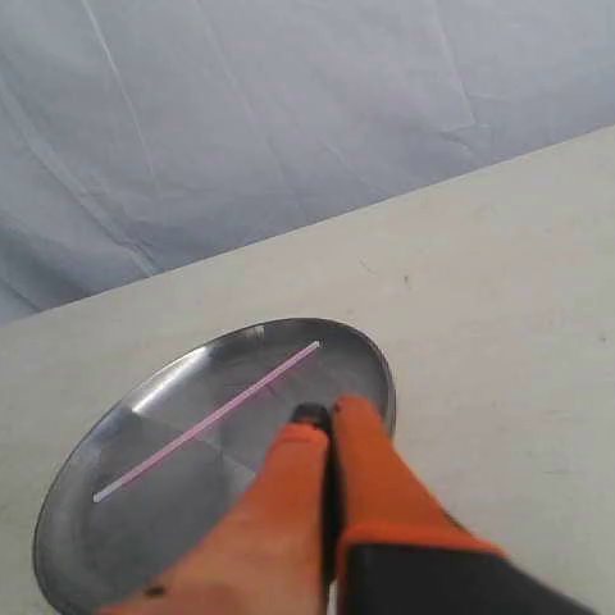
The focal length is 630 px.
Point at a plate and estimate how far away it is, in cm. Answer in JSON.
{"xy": [98, 551], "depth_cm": 40.4}
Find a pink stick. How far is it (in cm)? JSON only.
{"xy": [214, 417], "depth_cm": 47.2}
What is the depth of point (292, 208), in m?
0.829
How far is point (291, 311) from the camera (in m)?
0.566
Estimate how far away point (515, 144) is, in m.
0.736
